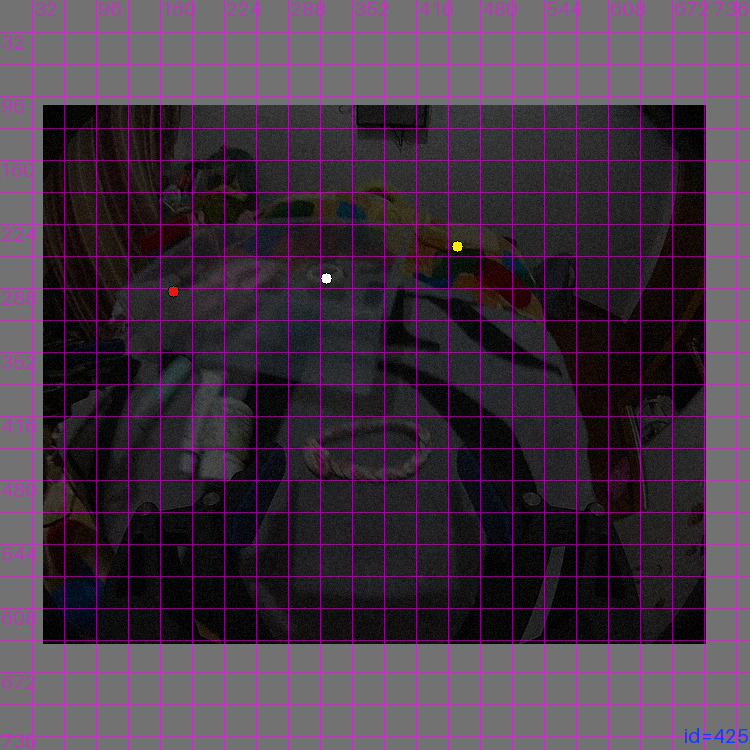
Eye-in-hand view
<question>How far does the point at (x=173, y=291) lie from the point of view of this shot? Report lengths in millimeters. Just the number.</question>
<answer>135</answer>
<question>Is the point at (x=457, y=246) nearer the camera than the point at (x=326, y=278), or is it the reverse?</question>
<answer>point at (x=326, y=278)</answer>
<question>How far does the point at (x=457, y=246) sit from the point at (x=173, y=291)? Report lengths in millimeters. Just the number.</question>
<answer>718</answer>
